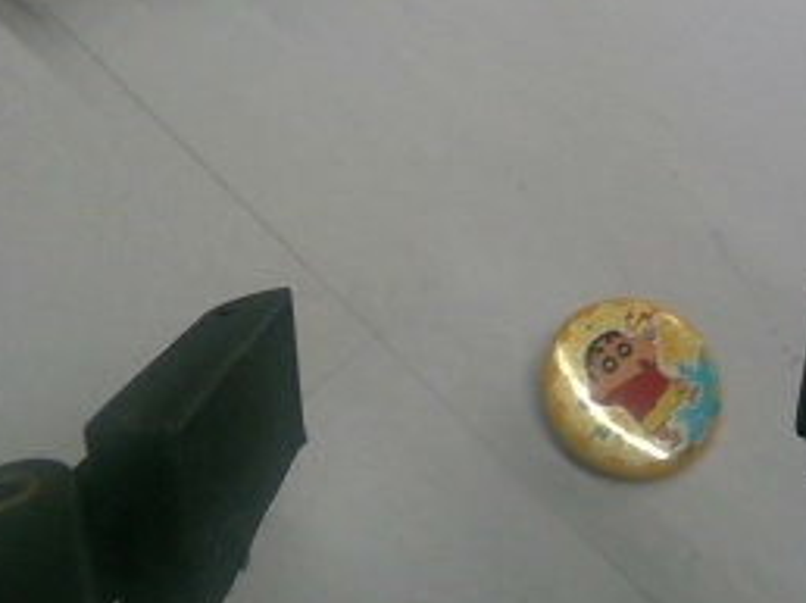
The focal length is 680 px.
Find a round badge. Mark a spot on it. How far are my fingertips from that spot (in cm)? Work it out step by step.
Where the fingertips would meet: pixel (543, 329), depth ≈ 11.2 cm
Round badge: pixel (629, 382), depth ≈ 16.4 cm
Ahead = object depth − fingertip depth = 16.4 − 11.2 = 5.2 cm
Right of the fingertips ≈ 2.5 cm
Down from the fingertips ≈ 1.6 cm
Straight-line distance = √(ahead² + right² + down²) = √(5.2² + 2.5² + 1.6²) = 6.0 cm
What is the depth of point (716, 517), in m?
0.158
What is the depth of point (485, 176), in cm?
20.1
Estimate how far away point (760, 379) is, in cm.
17.4
